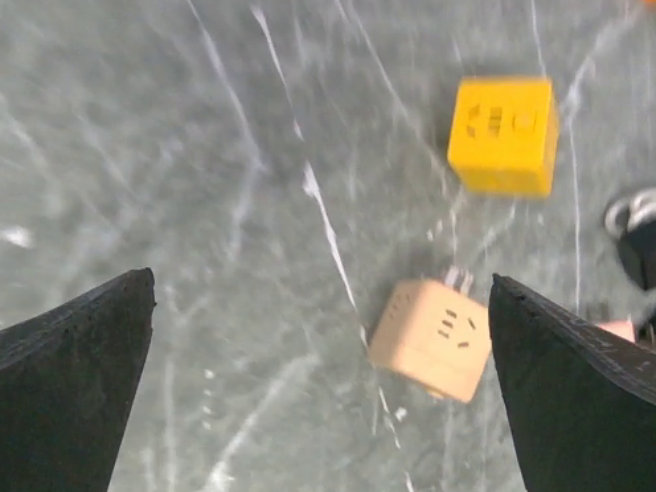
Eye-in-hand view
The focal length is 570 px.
Which horizontal direction should the beige cube socket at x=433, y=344 be moved so that it is in the centre of the image, not off to one side?
Left
With an aperture of 30 mm, is the gripper too narrow for the beige cube socket? True or false?
True
What should the robot do to move the yellow cube at x=507, y=119 to where the beige cube socket at x=433, y=344 is? Give the distances along the camera's left/right, up/down and forward/back.
50 mm to the left, 135 mm down and 26 mm back
